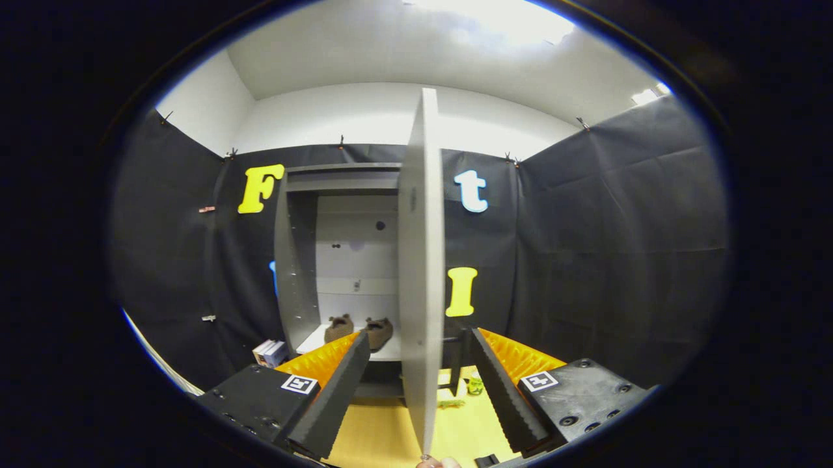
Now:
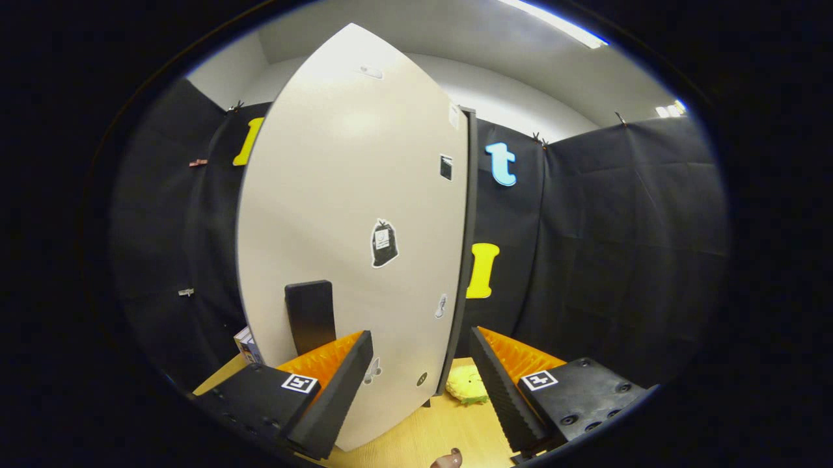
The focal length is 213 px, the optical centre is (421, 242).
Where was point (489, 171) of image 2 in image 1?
[458, 200]
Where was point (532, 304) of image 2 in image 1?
[517, 318]
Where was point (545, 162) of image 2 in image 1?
[518, 181]
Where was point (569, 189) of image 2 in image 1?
[541, 206]
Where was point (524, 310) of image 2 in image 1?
[510, 323]
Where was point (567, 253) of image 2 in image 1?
[543, 268]
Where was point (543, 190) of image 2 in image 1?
[518, 210]
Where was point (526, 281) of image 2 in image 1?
[509, 297]
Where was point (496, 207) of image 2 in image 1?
[470, 233]
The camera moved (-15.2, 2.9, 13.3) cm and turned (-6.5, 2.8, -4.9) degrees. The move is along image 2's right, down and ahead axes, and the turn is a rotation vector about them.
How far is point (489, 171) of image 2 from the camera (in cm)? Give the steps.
Match in image 1: (458, 200)
Lens distortion: too large to triangulate
Estimated depth: about 96.8 cm
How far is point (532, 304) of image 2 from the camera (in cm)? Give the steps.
Match in image 1: (517, 318)
Lens distortion: too large to triangulate
Estimated depth: about 103.2 cm
